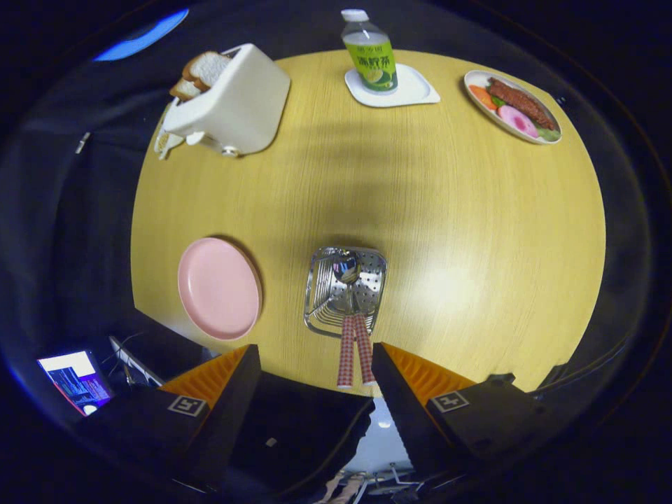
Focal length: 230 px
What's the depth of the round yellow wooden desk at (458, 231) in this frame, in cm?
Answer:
26.2
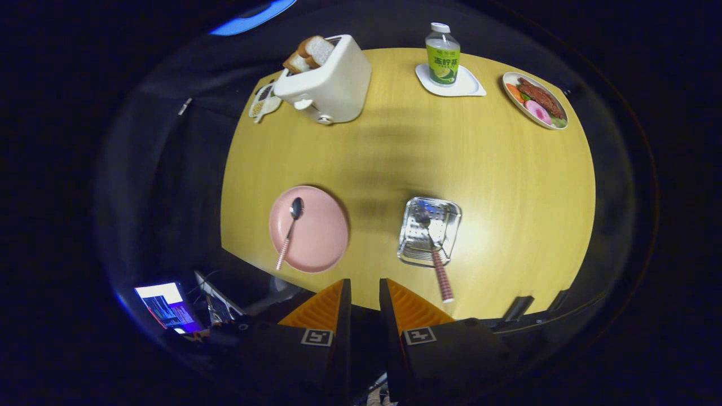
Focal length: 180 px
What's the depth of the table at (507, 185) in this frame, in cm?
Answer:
25.9
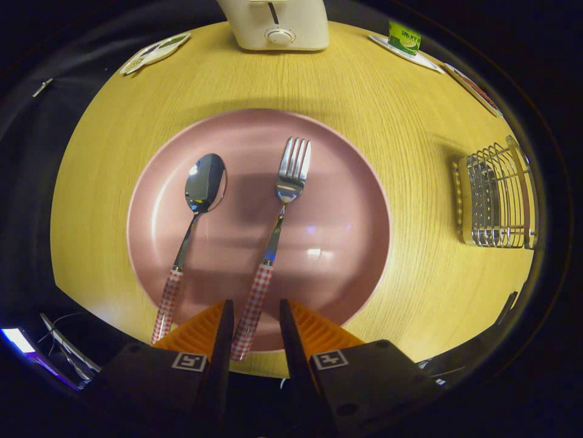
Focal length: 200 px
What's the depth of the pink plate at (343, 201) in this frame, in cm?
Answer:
14.5
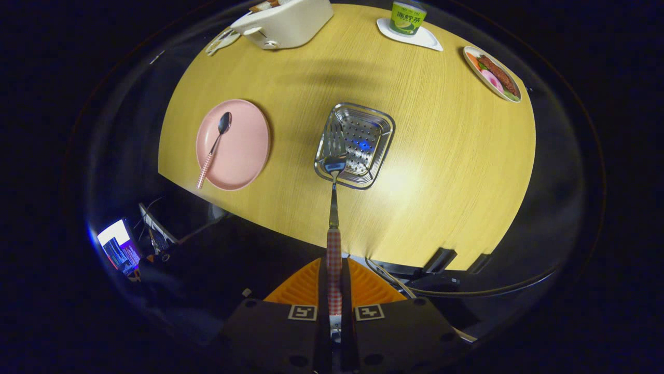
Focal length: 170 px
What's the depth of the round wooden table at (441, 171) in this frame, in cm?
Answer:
25.3
